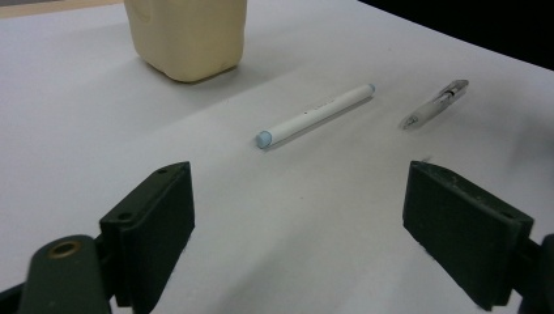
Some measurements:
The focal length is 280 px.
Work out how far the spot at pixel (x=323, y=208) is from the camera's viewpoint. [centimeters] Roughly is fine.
18 centimeters
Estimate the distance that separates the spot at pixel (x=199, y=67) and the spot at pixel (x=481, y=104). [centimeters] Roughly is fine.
30 centimeters
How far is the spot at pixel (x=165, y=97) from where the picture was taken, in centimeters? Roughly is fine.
24 centimeters
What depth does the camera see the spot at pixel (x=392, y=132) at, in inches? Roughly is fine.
10 inches
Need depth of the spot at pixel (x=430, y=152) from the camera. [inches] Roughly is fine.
9 inches
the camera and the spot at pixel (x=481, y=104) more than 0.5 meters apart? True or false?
False
